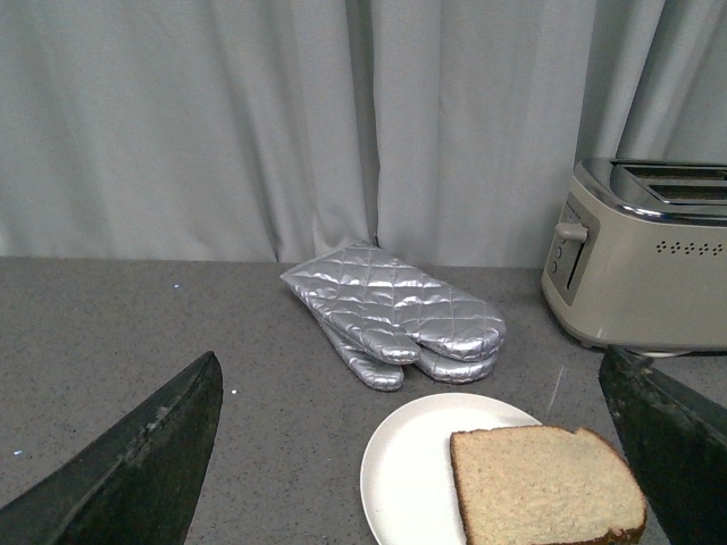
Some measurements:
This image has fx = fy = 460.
- Are the robot's fingers to the right of the bread at pixel (x=544, y=489)?
= No
- To reach the plate at pixel (x=403, y=470), does the bread at pixel (x=544, y=489) need to go left or right, judging by the image?
= left
- Hey, if I nudge the gripper 97 millimetres forward, are the fingertips going to end up past the bread at pixel (x=544, y=489)?
= No
